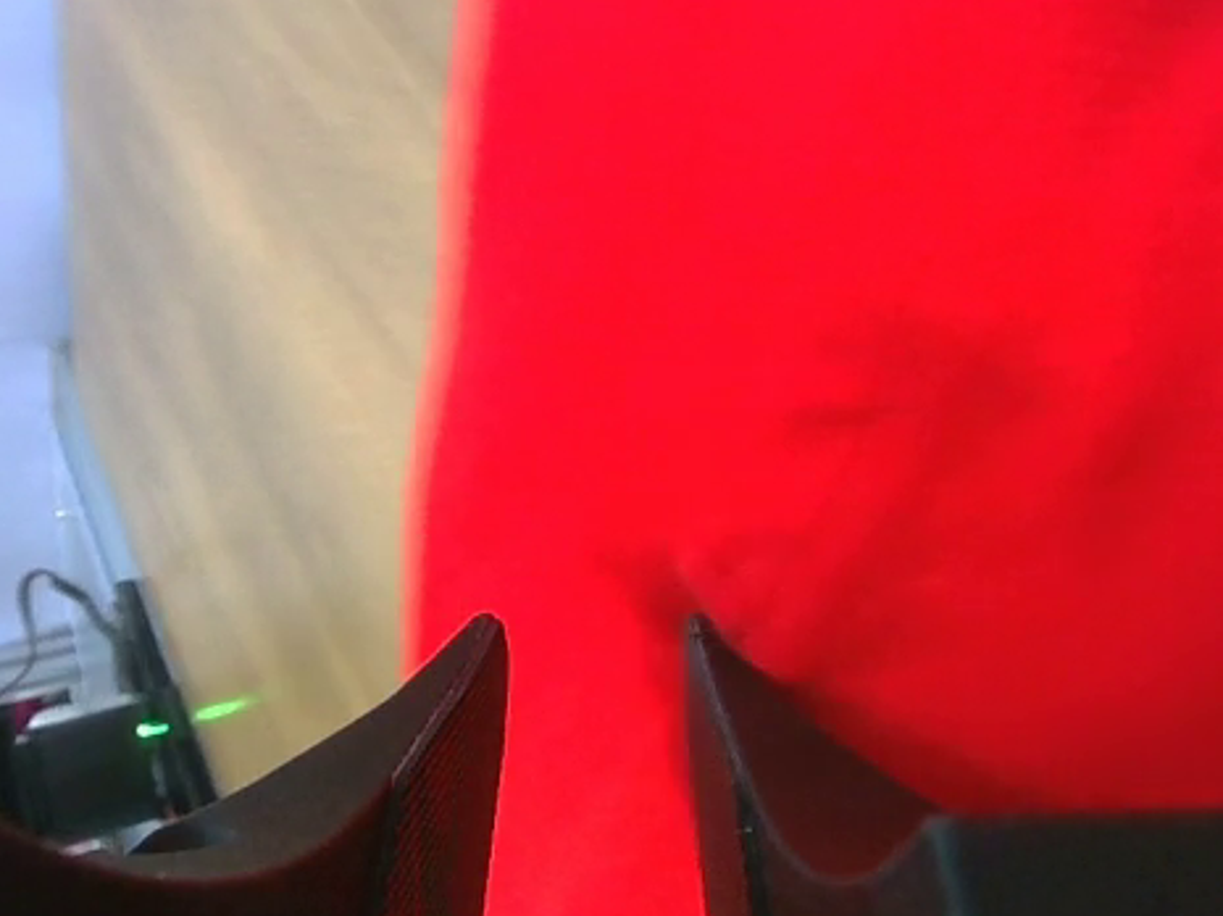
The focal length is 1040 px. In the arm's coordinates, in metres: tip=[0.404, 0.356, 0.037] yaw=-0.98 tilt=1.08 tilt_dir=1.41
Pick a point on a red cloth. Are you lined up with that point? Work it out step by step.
Red cloth: at (961, 296)
Spot straight below the gripper: (633, 623)
Offset right in the picture ≈ 0.053 m
Offset up in the picture ≈ 0.049 m
Picture right, in the arm's axes = (cos(yaw), sin(yaw)) = (cos(-0.98), sin(-0.98)) = (0.557, -0.830)
Picture up, in the arm's axes = (-sin(yaw), cos(yaw)) = (0.830, 0.557)
Move = offset right * picture right + offset up * picture up = 0.053 * (0.557, -0.830) + 0.049 * (0.830, 0.557) = (0.070, -0.017) m
Target = tip + move = (0.404, 0.356) + (0.070, -0.017) = (0.474, 0.339) m
Distance to move = sqrt(0.070^2 + (-0.017)^2) = 0.072 m
Lined up (within 0.02 m)? 0.072 >= 0.02, so no
